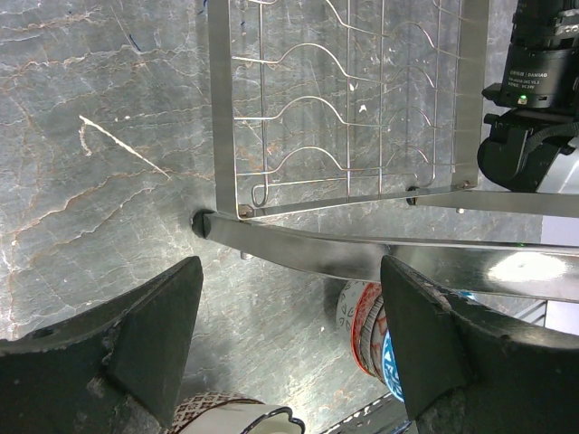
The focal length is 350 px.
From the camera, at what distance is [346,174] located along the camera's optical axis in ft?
1.183

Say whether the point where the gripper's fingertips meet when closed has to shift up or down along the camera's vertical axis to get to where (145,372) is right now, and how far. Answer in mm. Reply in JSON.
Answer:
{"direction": "down", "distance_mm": 21}

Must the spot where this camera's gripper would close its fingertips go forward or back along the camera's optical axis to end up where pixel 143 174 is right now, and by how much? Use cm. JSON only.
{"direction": "forward", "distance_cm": 9.8}

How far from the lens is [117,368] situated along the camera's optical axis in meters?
0.076

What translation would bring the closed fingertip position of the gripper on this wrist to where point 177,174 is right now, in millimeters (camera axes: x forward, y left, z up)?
(112, 84, 51)

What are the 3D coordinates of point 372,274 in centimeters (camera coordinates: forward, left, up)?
(15.6, -3.4, -2.6)

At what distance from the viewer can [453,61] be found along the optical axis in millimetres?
446

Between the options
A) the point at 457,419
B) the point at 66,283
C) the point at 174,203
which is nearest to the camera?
the point at 457,419

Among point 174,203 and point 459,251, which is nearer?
point 459,251

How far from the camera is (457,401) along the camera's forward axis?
0.078 metres

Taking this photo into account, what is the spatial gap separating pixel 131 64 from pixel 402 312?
0.230 meters

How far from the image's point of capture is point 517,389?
5.8 centimetres

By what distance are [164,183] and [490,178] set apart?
0.310 m

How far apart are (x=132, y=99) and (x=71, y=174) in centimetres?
6.3

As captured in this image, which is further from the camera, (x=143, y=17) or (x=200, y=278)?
(x=143, y=17)

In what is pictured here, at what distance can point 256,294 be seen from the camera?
315mm

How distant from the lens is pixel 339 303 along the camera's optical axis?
0.340 m

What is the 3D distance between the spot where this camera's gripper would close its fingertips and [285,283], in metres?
0.189

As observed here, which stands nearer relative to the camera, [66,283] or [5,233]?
[5,233]

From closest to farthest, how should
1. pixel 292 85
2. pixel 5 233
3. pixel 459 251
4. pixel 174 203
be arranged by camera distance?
pixel 459 251, pixel 5 233, pixel 174 203, pixel 292 85

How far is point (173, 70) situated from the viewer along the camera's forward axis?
250 mm

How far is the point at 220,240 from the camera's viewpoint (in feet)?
0.813

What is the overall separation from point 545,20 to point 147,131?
1.047 ft

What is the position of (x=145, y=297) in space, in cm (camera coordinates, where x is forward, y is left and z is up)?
(9.7, 4.1, -2.3)

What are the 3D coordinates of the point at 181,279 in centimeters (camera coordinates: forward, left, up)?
(12.0, 3.9, -2.2)

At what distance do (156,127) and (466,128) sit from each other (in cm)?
32.1

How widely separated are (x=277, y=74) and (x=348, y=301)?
211 mm
